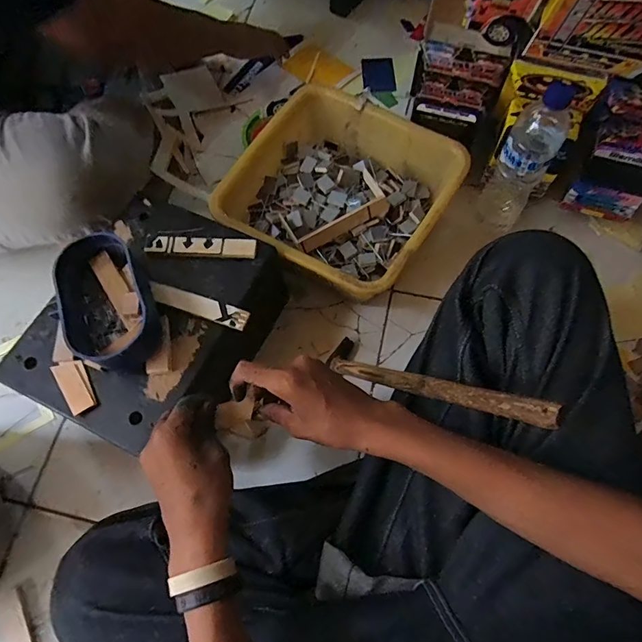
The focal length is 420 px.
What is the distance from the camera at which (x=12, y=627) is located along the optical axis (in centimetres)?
47.9

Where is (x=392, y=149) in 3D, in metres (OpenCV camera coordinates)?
(0.108, -0.256, 0.638)

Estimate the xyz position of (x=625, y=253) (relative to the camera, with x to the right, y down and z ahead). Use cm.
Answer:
(48.0, -10.6, 65.1)

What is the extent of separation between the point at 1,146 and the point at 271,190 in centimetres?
31.7

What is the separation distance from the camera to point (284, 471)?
534mm

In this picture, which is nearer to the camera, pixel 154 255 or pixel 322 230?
pixel 154 255

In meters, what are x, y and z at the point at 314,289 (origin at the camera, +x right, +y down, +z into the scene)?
(-0.009, -0.047, 0.646)

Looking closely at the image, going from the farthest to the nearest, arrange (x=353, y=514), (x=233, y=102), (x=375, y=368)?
(x=233, y=102), (x=375, y=368), (x=353, y=514)

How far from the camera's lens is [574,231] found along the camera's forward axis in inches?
25.96

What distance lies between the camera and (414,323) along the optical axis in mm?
610

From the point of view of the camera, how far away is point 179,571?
1.041 ft

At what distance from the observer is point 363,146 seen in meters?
0.662

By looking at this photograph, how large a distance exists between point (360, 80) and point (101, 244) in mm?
571

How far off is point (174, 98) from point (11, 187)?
373 mm

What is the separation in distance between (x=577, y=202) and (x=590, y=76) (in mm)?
167

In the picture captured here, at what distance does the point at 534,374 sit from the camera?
1.194 feet

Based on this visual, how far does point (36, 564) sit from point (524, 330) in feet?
2.027

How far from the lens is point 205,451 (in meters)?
0.366

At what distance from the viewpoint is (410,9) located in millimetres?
871

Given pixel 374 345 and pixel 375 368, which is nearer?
pixel 375 368

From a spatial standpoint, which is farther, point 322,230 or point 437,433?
point 322,230

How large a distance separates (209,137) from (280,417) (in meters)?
0.566

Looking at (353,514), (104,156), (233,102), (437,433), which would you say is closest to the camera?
(437,433)
